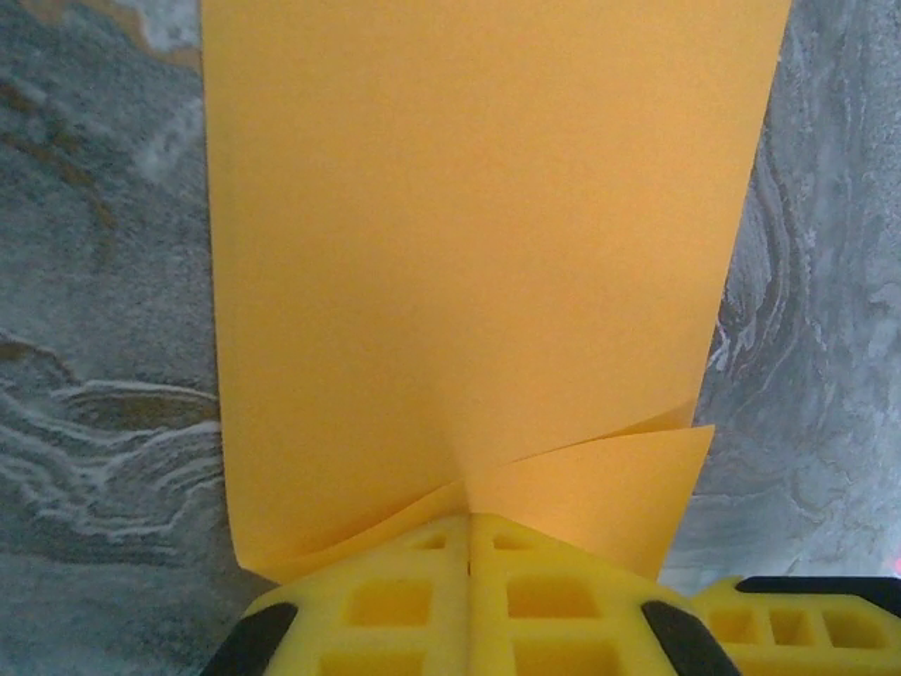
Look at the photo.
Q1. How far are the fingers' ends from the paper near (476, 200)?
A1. 2.2 in.

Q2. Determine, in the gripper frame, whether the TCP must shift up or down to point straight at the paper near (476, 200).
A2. Up.

